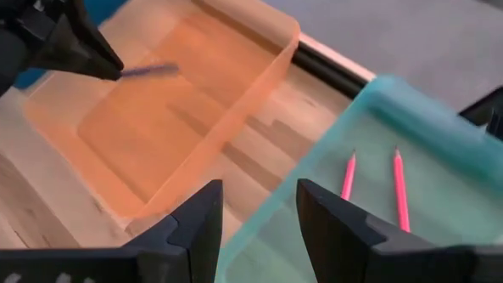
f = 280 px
Query: If I wanted my jaws lined up with the pink pencil @ [351, 165], how far would I slide sideways? Report lengths in metres. A rough figure will do. Use signs: + is right.
Result: 0.11
Query: Relative to the hand, does the long pink-red pencil @ [398, 161] fall on the left or right?
Result: right
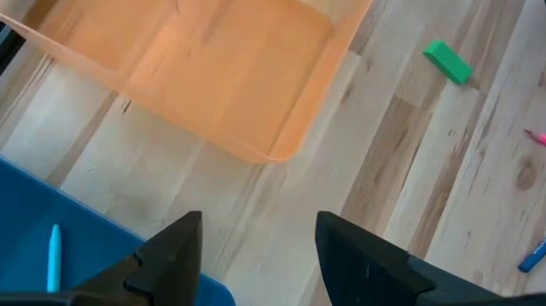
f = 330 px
Query: If I wanted my jaws lined up with the light blue stick @ [55, 239], how far would I slide sideways? Report lengths in metres. A rough figure will do. Count right as positive.
Result: -0.15
Query: Relative to the hand, does the green eraser fall on the left or right?
Result: right
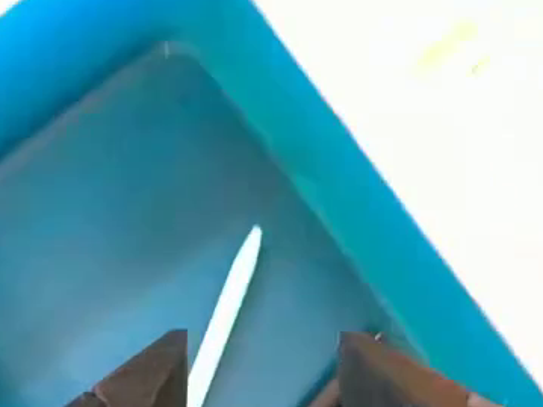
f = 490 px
Query: If I wanted my jaws lined up with the teal bin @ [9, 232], how far would I slide sideways? Report lengths in metres. A rough figure will do. Count right as positive.
Result: -0.10
